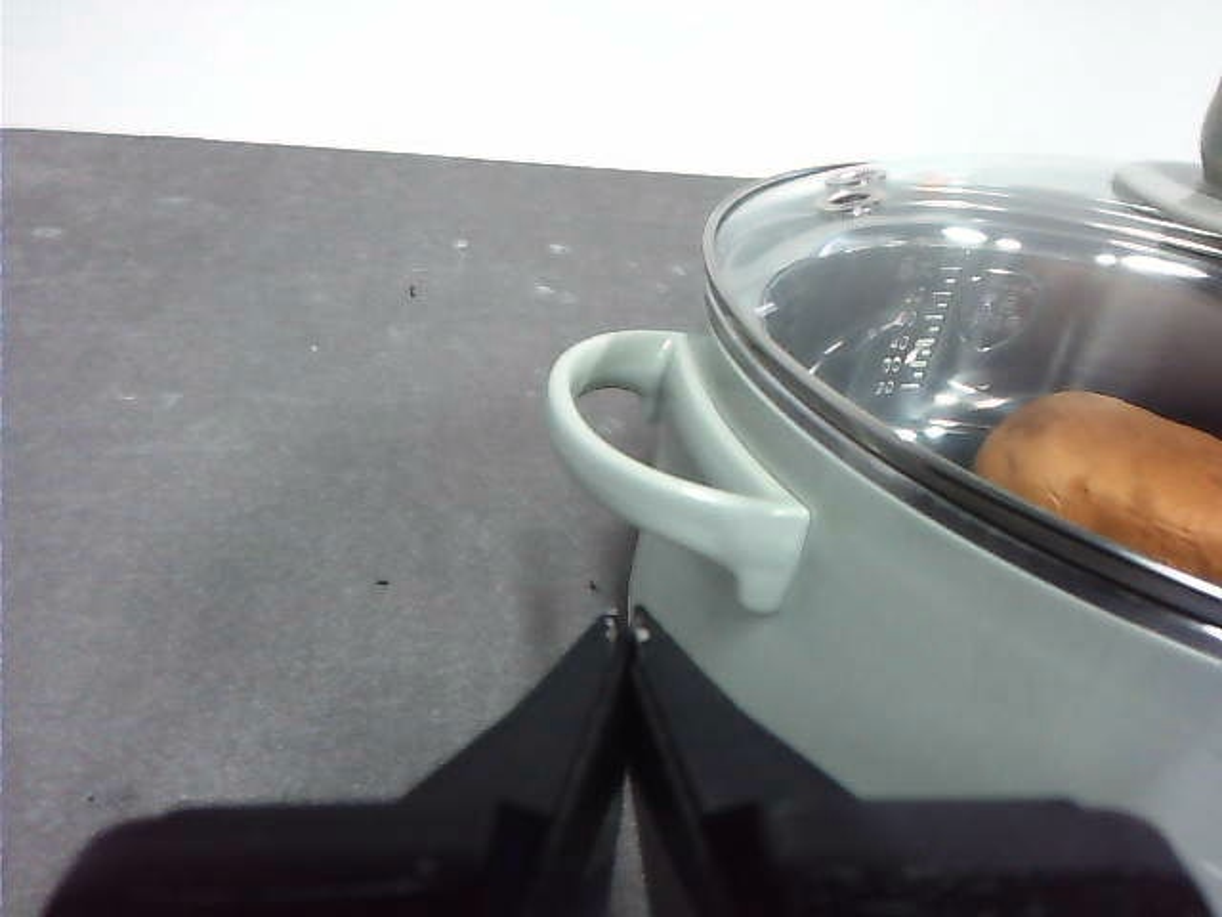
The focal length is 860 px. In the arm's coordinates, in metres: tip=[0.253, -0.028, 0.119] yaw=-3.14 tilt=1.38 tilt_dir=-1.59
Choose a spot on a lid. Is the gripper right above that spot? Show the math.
Lid: at (909, 300)
Where the gripper would land: below the picture
Gap right in the picture ≈ 0.093 m
Gap up in the picture ≈ 0.171 m
Picture right, in the arm's axes = (cos(yaw), sin(yaw)) = (cos(-3.14), sin(-3.14)) = (-1.000, -0.002)
Picture up, in the arm's axes = (-sin(yaw), cos(yaw)) = (0.002, -1.000)
Move = gap right × picture right + gap up × picture up = 0.093 × (-1.000, -0.002) + 0.171 × (0.002, -1.000) = (-0.093, -0.171) m
Target = tip + move = (0.253, -0.028) + (-0.093, -0.171) = (0.160, -0.199) m
Distance to move = √((-0.093)² + (-0.171)²) = 0.195 m
Lined up (within 0.02 m)? 0.195 ≥ 0.02, so no
